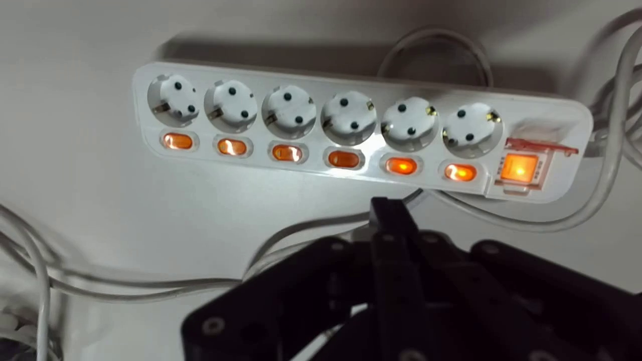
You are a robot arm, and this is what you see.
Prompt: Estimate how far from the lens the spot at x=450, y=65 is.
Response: 11.1 in

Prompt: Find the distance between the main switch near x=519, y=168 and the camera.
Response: 10.2 in

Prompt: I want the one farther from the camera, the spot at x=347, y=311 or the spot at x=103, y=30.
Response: the spot at x=103, y=30

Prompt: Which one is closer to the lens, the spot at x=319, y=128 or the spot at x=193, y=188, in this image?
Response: the spot at x=319, y=128

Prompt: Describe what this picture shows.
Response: A white power strip with six round sockets and orange switches lies among loose cables, with a black gripper reaching in from the bottom.

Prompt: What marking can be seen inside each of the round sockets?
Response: Each round socket has a pair of dark holes in it.

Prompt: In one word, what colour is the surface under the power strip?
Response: White

